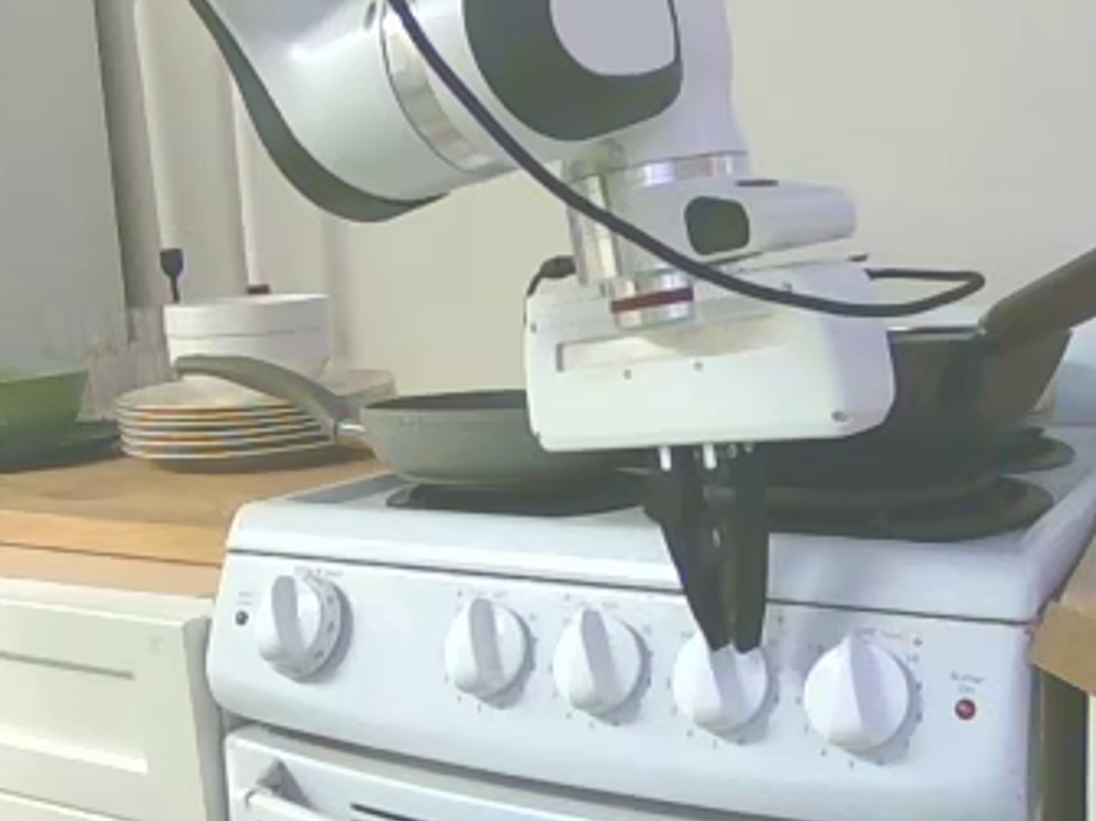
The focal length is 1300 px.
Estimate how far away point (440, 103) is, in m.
0.492
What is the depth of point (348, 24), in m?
0.517
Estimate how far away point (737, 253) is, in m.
0.530
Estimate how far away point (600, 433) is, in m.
0.627
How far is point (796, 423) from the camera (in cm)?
54.2
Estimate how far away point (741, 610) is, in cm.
59.9
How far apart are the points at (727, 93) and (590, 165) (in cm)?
7.1
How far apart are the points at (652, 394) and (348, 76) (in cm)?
19.3
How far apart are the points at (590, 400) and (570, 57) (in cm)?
19.5
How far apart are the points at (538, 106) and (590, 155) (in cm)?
7.9
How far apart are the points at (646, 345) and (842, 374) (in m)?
0.112
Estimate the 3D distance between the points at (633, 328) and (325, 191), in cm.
15.0
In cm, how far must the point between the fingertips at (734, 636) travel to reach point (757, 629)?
1.2
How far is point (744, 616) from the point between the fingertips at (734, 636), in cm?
1.6
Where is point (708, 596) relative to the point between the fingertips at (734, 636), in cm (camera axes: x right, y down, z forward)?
-1.3, -2.0, -0.8
